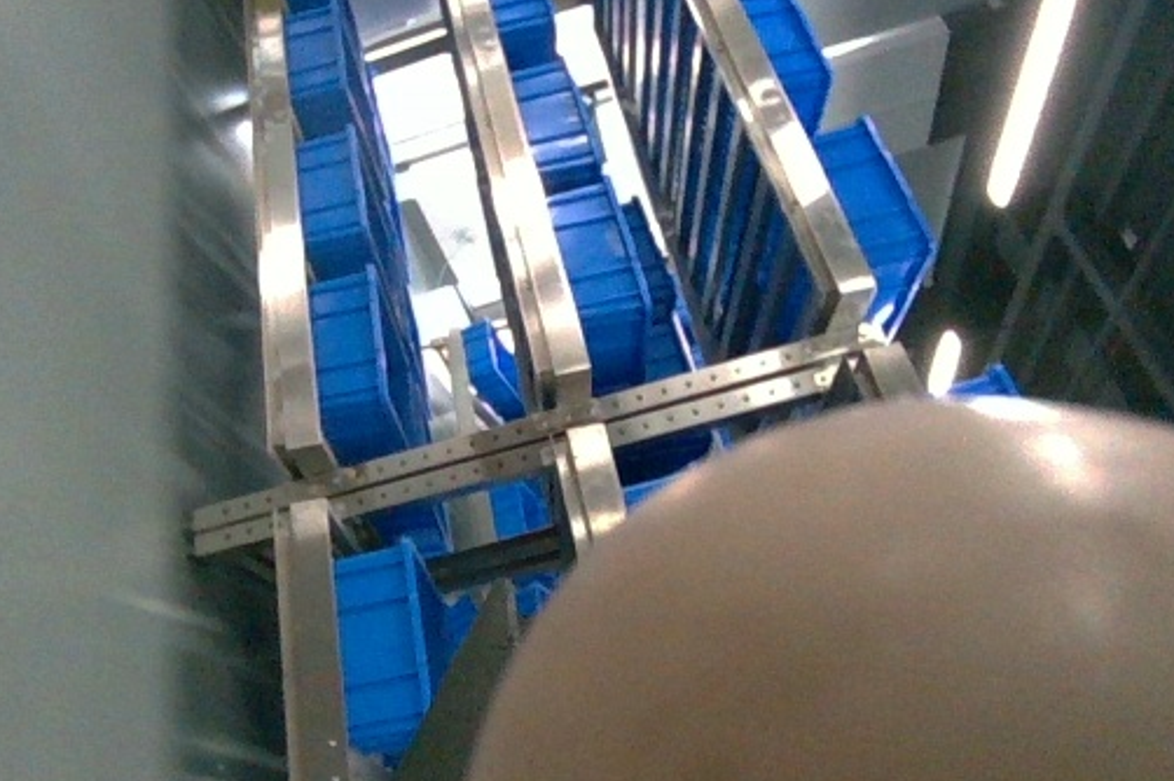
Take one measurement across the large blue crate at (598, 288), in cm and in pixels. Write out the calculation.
True size ≈ 13.7 cm
Edges: (573, 295), (643, 277)
Size in the image = √((643 − 573)² + (295 − 277)²) = 72 px
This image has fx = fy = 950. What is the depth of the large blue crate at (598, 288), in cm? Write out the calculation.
Depth = focal length × true size / size in the image = 950 × 13.7 / 72 = 180.8 cm
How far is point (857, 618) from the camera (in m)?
0.064
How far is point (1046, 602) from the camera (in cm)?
6.1
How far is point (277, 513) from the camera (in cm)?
175.0
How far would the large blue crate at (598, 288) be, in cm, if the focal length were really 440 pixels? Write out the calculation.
Depth = focal length × true size / size in the image = 440 × 13.7 / 72 = 83.7 cm
